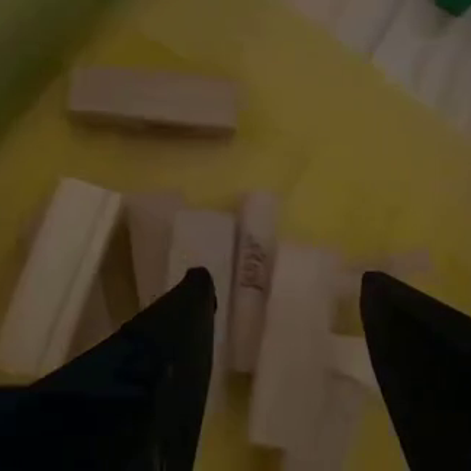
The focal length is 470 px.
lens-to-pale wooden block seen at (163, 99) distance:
8 inches
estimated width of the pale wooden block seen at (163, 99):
1 inch
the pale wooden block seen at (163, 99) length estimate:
3 inches
